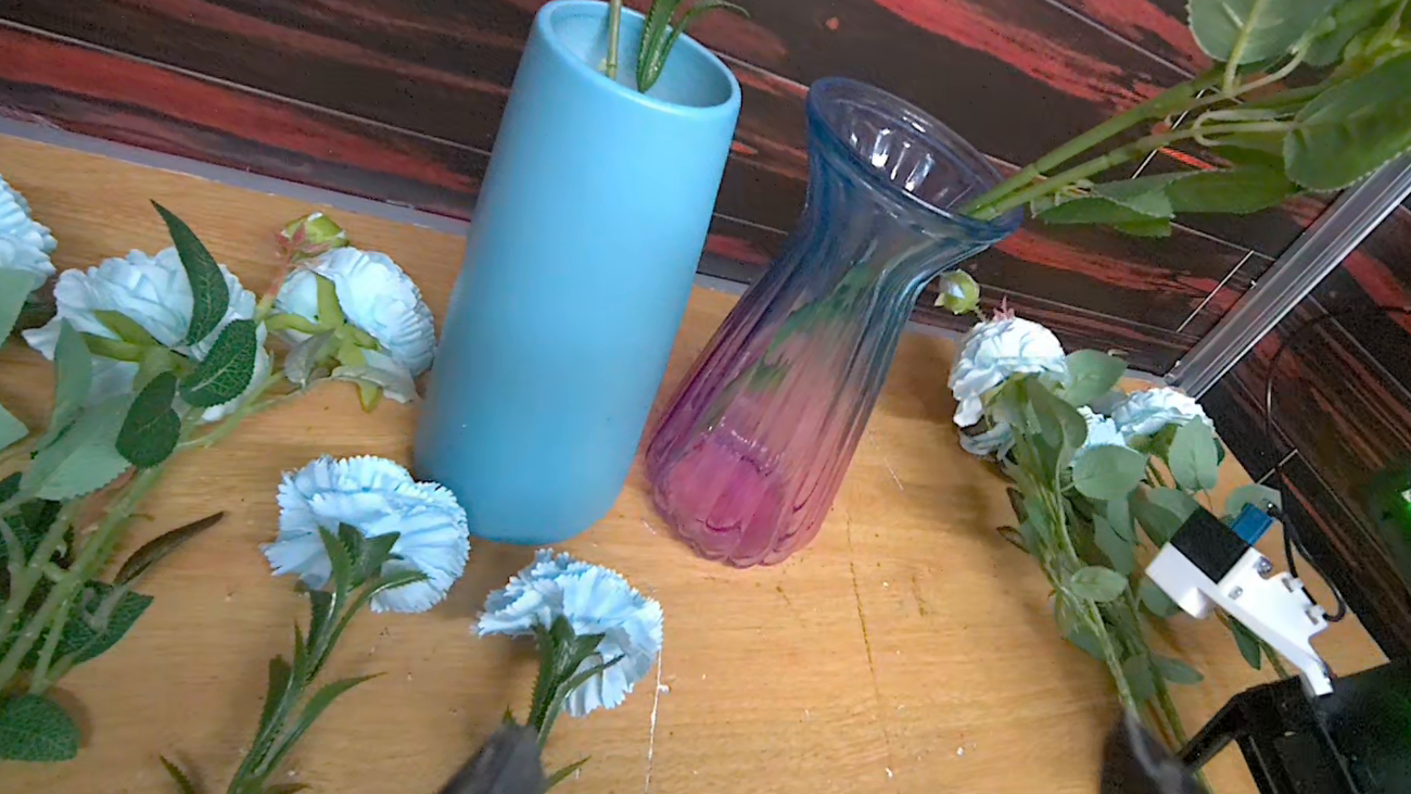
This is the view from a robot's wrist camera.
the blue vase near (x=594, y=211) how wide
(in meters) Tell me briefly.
The true width of the blue vase near (x=594, y=211) is 0.082 m.
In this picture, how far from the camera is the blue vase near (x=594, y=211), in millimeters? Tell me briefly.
The distance between the lens and the blue vase near (x=594, y=211) is 244 mm.
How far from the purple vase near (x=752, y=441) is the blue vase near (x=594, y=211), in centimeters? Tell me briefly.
Going straight from the blue vase near (x=594, y=211) to the purple vase near (x=752, y=441) covers 13.5 cm.
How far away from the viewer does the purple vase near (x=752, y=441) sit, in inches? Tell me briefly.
In camera coordinates, the purple vase near (x=752, y=441) has a depth of 13.4 in.
